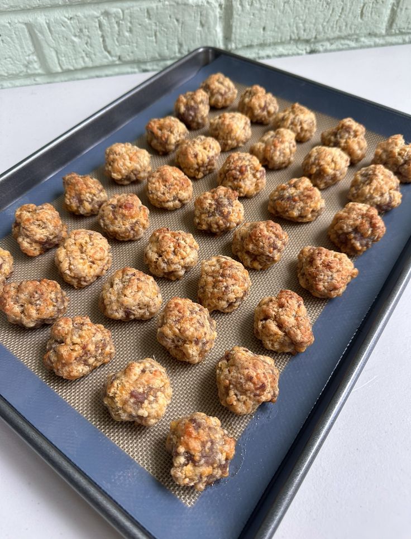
Which is the closer of the two, the sausage ball located at column 199, row 450 or point column 310, row 370? -> the sausage ball located at column 199, row 450
I need the actual distance from point column 151, row 332 to the sausage ball located at column 199, row 450, not the on-screen one. -> roughly 8.4cm
How distant is point column 24, row 380 from point column 310, row 370? -> roughly 15.6cm
Compute the depth of point column 24, row 380 in camera coordinates. -> roughly 32.7cm
the depth at point column 151, row 332? -> roughly 35.2cm
